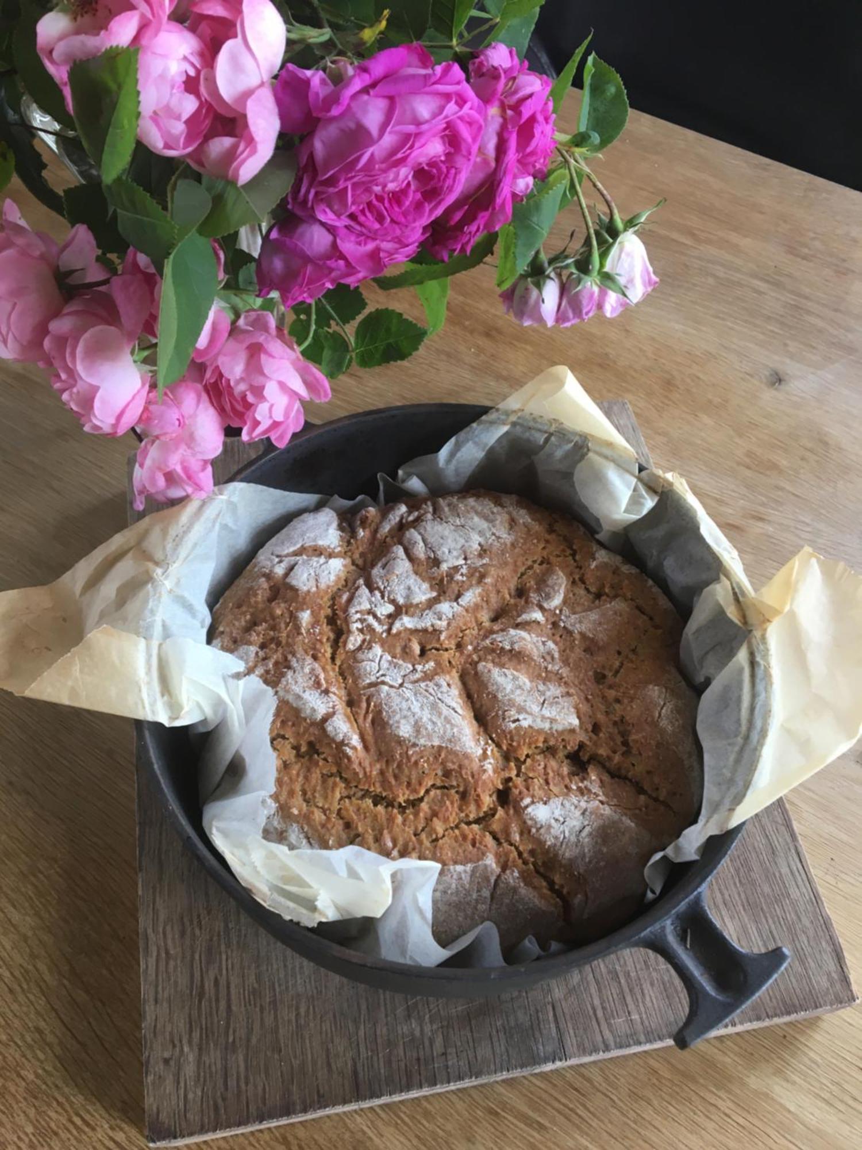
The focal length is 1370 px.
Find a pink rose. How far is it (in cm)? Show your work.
Location: (368, 165)
Edge pixels: (285, 306), (432, 62)
Size in the image = sqrt((432 - 285)^2 + (306 - 62)^2) = 285 px
Real size ≈ 9.2 cm
Distance = focal length * real size / size in the image = 1370 * 9.2 / 285 = 44.2 cm
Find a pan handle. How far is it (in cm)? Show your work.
Location: (710, 967)
Edge pixels: (677, 911), (735, 1012)
Size in the image = sqrt((735 - 677)^2 + (1012 - 911)^2) = 116 px
Real size ≈ 4.7 cm
Distance = focal length * real size / size in the image = 1370 * 4.7 / 116 = 55.5 cm
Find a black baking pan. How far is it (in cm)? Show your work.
Location: (653, 928)
Edge pixels: (239, 472), (676, 1043)
Size in the image = sqrt((676 - 239)^2 + (1043 - 472)^2) = 719 px
Real size ≈ 29.5 cm
Distance = focal length * real size / size in the image = 1370 * 29.5 / 719 = 56.2 cm
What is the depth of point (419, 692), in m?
0.622
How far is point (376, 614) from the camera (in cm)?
65.1
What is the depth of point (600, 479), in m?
0.658
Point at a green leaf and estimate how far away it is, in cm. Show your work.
Location: (184, 305)
Edge pixels: (160, 394), (197, 234)
Size in the image = sqrt((197 - 160)^2 + (394 - 234)^2) = 164 px
Real size ≈ 5.4 cm
Distance = focal length * real size / size in the image = 1370 * 5.4 / 164 = 45.1 cm
